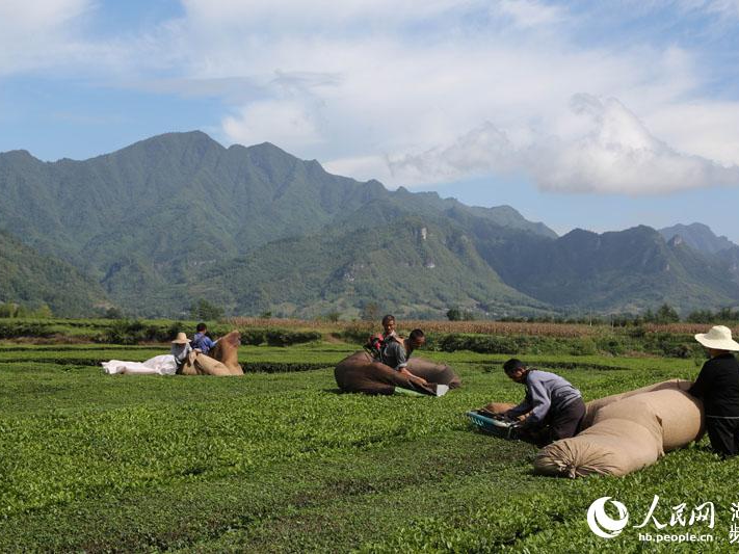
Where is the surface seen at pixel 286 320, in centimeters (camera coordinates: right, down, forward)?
(-765, 403, 7076)

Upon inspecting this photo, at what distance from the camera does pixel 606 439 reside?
997 centimetres

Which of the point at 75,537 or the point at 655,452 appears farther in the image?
the point at 655,452

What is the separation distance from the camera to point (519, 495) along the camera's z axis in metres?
8.57

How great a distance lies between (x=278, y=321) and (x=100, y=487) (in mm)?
59316

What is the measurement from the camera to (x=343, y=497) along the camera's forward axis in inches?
357

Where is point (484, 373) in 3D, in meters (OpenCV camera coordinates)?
(3.91, 3.28, 26.05)

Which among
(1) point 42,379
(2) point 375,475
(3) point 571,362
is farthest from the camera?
(3) point 571,362

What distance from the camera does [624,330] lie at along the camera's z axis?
57.4 m

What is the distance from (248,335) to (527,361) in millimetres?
20631

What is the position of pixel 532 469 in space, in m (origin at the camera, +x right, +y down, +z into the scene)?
(2.17, 2.55, 10.20)

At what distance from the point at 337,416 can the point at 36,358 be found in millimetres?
22020

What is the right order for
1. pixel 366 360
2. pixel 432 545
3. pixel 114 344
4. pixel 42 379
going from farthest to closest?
pixel 114 344
pixel 42 379
pixel 366 360
pixel 432 545

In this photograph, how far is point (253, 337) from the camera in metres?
49.1

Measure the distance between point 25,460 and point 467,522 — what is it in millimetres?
6193

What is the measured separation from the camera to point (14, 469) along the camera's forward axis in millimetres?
9884

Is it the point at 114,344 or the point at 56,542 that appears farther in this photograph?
the point at 114,344

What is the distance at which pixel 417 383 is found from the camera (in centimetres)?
1698

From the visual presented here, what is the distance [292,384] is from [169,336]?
2965 cm

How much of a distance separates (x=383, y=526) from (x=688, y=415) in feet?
17.5

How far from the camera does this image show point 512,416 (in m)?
12.2

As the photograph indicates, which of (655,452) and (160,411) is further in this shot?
(160,411)

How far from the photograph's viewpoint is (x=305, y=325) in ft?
201
